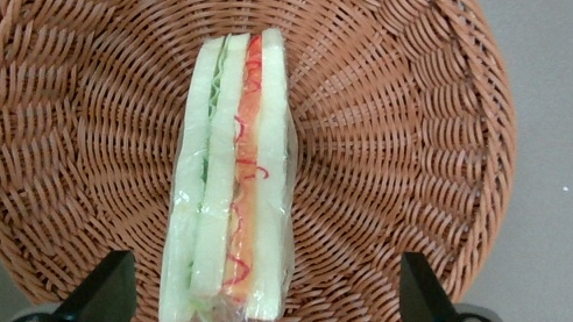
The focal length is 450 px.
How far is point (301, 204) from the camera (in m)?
0.284
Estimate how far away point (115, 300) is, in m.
0.133
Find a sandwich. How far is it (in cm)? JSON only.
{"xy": [233, 191], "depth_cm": 19.6}
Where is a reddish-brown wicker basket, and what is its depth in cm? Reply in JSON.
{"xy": [418, 73], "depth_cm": 26.9}
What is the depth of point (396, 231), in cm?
28.8
